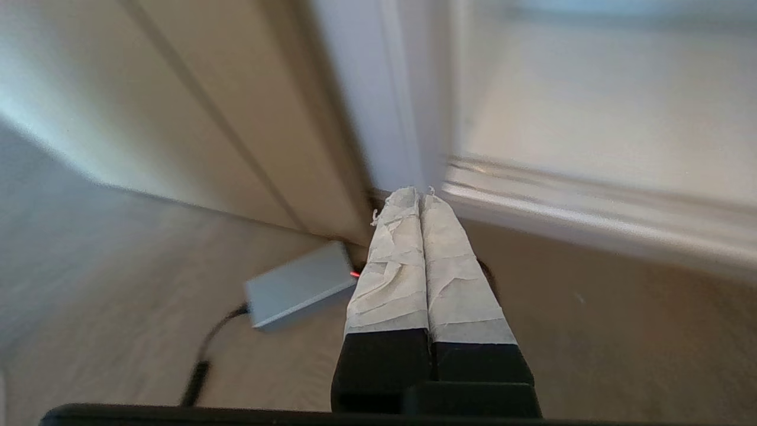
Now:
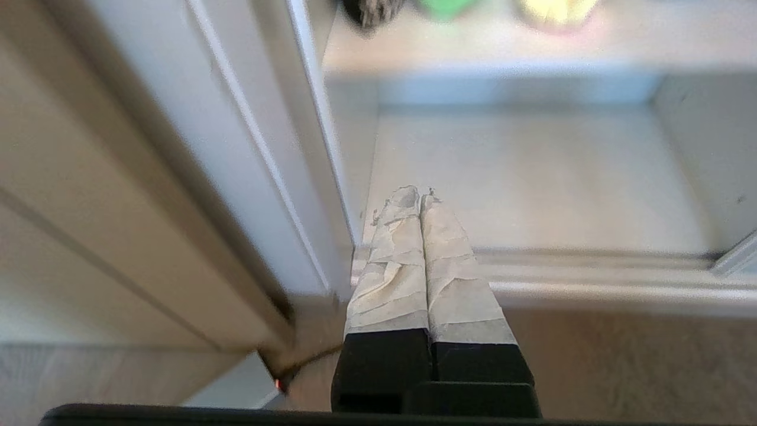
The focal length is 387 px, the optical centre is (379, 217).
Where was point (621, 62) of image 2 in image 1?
out of view
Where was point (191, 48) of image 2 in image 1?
out of view
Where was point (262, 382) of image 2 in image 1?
[340, 270]
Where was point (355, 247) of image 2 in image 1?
[455, 157]
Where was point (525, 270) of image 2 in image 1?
[652, 215]
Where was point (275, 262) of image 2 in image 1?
[373, 152]
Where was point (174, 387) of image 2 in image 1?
[262, 257]
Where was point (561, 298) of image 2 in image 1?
[691, 255]
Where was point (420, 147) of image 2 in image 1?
[551, 59]
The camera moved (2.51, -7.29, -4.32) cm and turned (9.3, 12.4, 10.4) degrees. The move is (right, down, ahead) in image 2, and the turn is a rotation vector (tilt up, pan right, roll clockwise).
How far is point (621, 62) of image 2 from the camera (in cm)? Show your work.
Match in image 1: out of view, so can't triangulate
Estimated depth ≈ 47.3 cm
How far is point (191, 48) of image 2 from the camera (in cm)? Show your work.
Match in image 1: out of view, so can't triangulate
Estimated depth ≈ 37.1 cm
